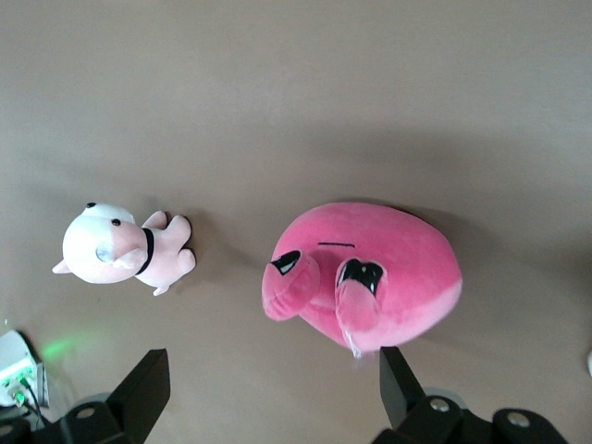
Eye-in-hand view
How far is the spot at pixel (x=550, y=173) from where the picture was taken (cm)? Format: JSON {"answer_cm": 32.9}
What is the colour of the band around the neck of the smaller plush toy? Black
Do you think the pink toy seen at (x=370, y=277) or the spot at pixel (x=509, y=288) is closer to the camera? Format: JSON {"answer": "pink toy seen at (x=370, y=277)"}
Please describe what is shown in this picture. Two soft plush toys lie on a plain surface, with the dark gripper fingers visible at the bottom and a pale device with a glowing green light at the lower left.
